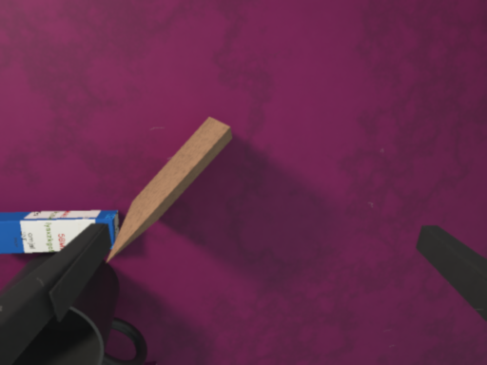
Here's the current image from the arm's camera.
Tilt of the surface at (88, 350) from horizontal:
89 degrees
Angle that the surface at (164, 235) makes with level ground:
0 degrees
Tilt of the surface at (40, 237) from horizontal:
0 degrees
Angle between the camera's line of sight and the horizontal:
70 degrees
